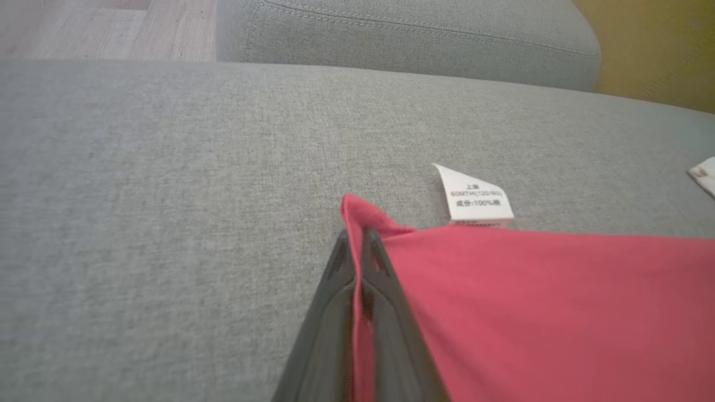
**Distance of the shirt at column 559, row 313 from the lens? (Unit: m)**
approximately 0.105 m

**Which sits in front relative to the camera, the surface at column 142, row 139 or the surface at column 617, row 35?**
the surface at column 142, row 139

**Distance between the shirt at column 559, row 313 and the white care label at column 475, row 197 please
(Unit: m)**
approximately 0.057 m

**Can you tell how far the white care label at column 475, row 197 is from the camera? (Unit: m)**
approximately 0.125 m

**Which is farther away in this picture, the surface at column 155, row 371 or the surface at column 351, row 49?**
the surface at column 351, row 49

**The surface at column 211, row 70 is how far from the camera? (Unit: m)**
approximately 0.150 m

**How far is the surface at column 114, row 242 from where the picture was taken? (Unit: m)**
approximately 0.090 m

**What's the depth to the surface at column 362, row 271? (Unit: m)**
approximately 0.083 m

